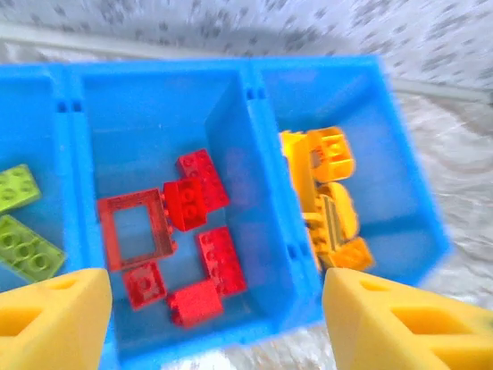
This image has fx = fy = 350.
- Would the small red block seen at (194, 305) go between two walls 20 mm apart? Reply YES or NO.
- NO
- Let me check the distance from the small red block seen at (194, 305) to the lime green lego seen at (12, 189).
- 191 mm
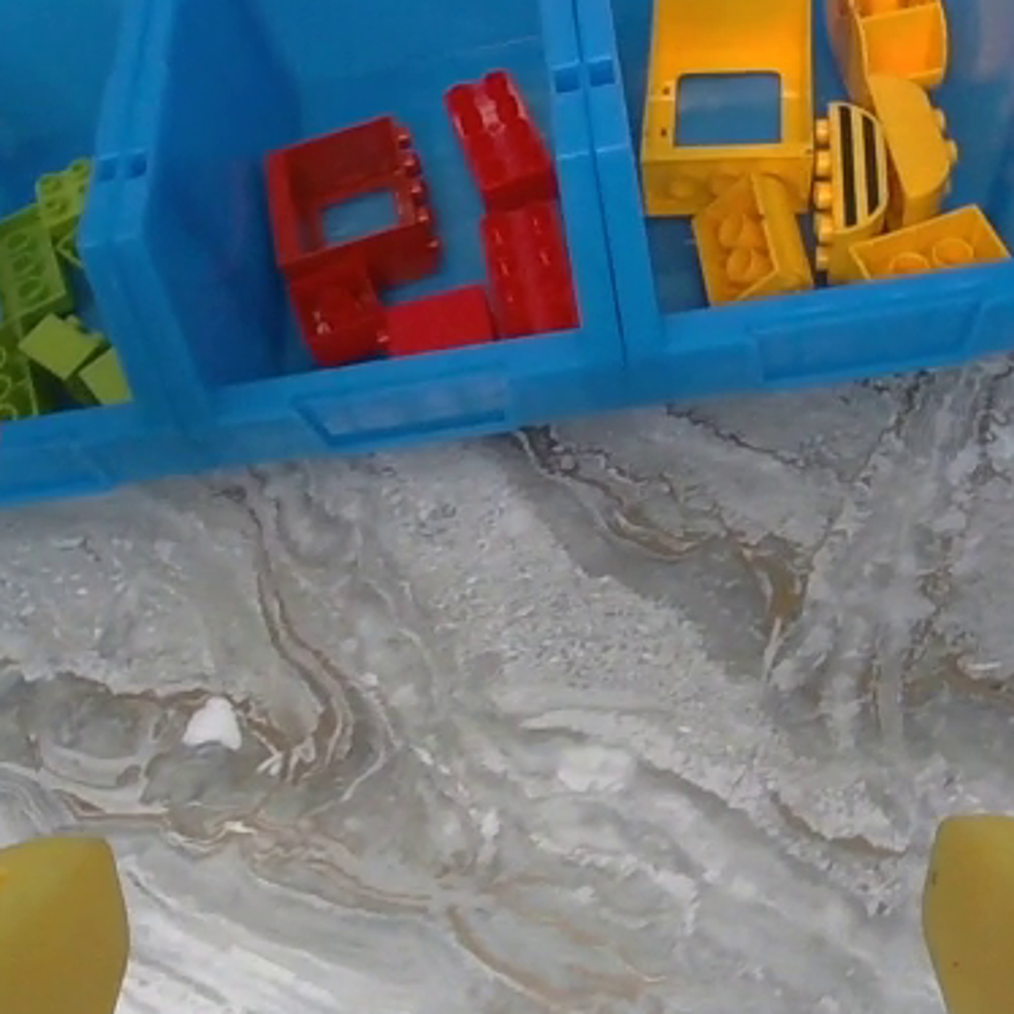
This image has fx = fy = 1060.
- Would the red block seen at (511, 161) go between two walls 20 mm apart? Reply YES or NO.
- NO
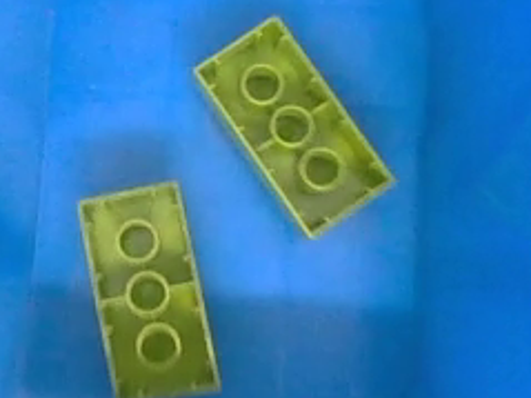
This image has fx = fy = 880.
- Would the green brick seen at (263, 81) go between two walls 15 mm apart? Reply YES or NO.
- NO
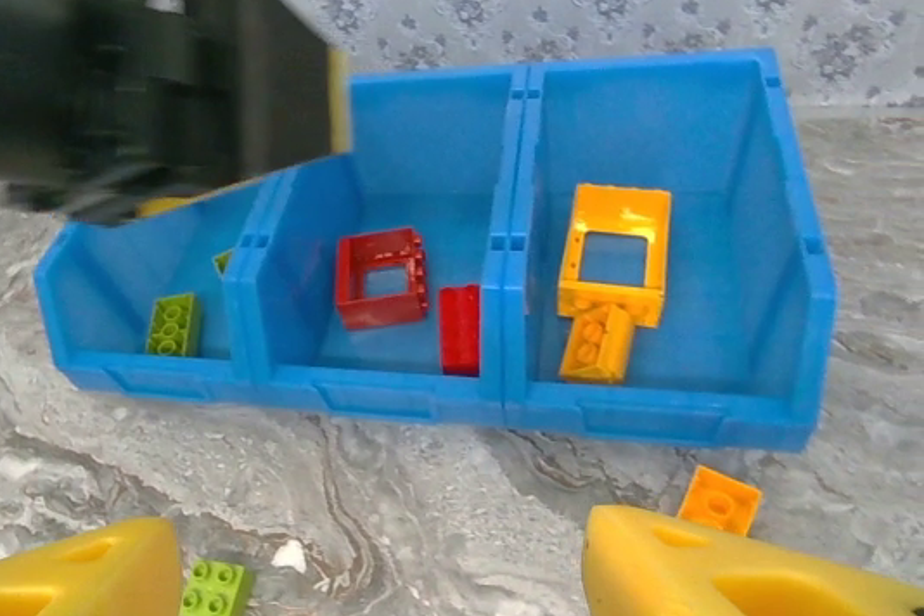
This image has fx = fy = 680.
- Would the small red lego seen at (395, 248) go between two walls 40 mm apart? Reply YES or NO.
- NO
